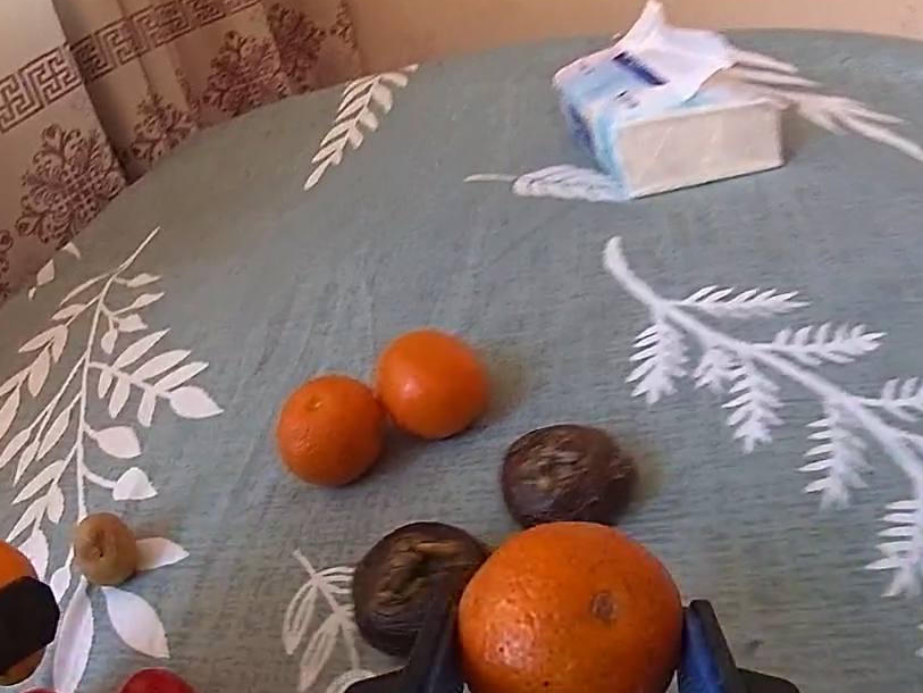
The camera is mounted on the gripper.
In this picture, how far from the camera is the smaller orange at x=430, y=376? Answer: About 23.3 cm from the camera.
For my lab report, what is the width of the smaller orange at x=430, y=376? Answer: I'd put it at 3.6 cm.
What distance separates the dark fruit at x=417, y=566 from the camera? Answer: Roughly 18.1 cm.
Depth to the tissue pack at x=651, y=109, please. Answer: It's 31.4 cm away.
